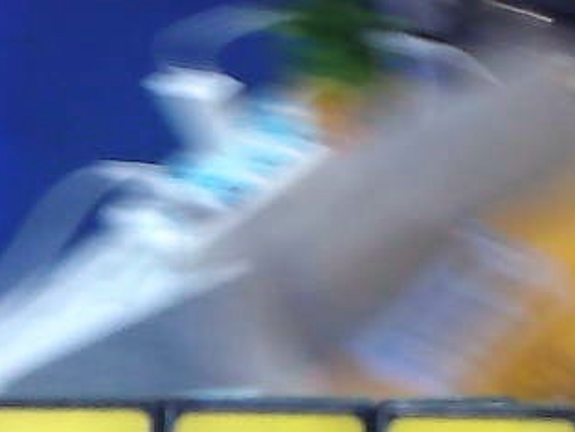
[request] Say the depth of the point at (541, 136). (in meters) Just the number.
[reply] 0.283
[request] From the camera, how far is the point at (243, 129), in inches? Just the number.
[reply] 32.0
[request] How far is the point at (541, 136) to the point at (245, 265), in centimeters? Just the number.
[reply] 11.1
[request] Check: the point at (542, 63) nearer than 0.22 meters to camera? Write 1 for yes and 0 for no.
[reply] 0
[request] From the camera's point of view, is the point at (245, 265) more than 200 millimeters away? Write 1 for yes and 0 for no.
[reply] 1
